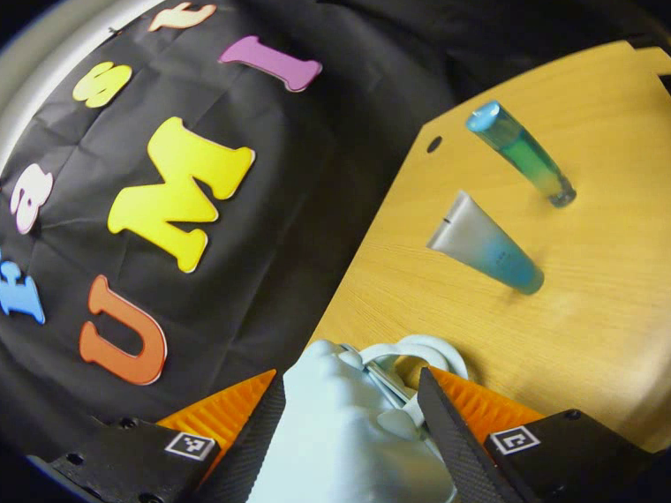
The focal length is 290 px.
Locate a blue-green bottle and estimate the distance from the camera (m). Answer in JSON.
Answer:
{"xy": [523, 154], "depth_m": 0.195}

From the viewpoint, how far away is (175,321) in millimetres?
606

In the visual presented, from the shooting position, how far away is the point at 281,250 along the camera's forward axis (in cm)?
66.2

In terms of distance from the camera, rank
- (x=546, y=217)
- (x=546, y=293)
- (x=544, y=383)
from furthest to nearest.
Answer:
(x=546, y=217) → (x=546, y=293) → (x=544, y=383)

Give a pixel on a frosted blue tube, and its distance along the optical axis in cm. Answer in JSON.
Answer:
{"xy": [483, 247], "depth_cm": 18.6}

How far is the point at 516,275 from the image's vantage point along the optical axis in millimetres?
202

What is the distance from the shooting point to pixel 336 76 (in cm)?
68.0

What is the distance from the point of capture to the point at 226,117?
0.623 metres

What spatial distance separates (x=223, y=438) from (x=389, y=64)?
3.229 feet

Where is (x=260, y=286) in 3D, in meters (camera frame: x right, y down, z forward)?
(-0.180, 0.093, 0.651)

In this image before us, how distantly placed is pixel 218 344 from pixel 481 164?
28.24 inches

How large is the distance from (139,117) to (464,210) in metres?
0.853

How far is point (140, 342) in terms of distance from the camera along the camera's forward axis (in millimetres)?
581

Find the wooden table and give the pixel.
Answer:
[629, 304]

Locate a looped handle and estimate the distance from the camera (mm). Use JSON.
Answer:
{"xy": [421, 353], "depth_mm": 221}

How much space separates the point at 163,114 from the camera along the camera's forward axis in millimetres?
585

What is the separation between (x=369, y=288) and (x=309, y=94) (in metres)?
0.603

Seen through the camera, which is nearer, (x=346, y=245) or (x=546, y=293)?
(x=546, y=293)

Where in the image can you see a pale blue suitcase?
(337, 454)

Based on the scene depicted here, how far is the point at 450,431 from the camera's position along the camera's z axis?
0.081m

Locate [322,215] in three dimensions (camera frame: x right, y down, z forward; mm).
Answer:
(-32, -99, 684)

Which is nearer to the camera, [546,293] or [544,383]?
[544,383]
